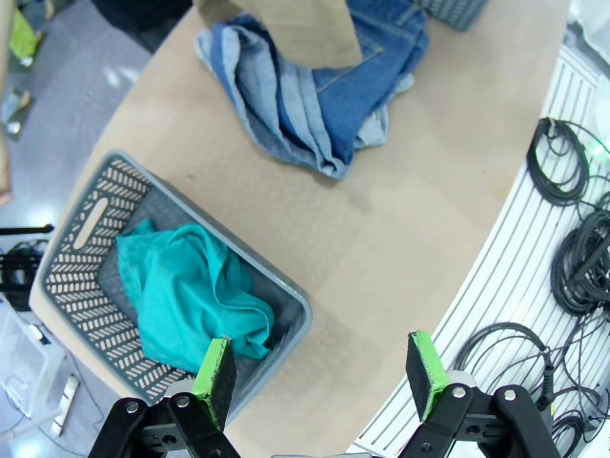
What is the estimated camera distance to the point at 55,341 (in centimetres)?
141.9

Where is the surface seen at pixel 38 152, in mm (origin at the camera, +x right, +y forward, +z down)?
(-1457, 1459, -426)

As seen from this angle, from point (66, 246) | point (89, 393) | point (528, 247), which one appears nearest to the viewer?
point (66, 246)

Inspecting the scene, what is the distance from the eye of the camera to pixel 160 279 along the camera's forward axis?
36.9 cm

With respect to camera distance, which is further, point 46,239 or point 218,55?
point 46,239

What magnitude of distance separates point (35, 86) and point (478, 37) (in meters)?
2.225

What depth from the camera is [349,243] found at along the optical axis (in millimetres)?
457

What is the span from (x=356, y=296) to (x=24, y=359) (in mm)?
2032

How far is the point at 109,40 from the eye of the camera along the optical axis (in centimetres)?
145.0

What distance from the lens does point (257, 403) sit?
45.7 cm

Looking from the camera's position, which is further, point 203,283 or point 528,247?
point 528,247

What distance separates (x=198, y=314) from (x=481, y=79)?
0.522 meters

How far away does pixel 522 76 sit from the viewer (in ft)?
1.467

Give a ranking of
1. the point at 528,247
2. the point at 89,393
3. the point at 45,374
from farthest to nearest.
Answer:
1. the point at 89,393
2. the point at 45,374
3. the point at 528,247

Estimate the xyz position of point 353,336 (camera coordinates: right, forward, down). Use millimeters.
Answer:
(66, 452, 144)

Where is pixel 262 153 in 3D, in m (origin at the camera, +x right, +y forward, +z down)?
(-0.058, 0.470, -0.107)

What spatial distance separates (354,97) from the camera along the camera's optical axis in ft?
1.249

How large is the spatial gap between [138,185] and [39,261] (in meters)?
1.541

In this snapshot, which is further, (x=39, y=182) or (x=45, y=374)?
(x=39, y=182)

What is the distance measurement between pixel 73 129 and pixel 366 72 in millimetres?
1674

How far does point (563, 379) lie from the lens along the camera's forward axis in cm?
55.0

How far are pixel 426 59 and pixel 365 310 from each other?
381mm

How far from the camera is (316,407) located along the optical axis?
0.451 meters
